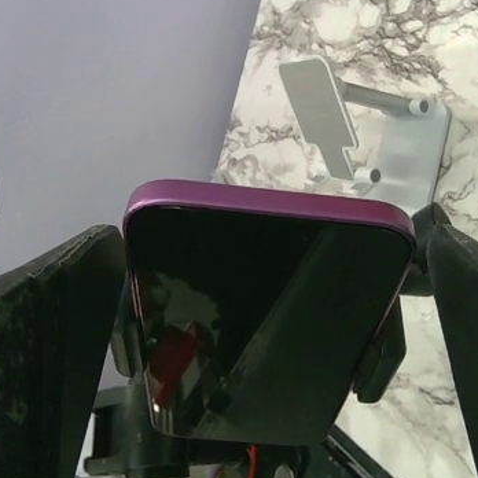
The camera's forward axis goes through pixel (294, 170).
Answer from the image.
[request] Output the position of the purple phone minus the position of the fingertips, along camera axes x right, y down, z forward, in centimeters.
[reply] [-0.2, 1.2, -0.5]
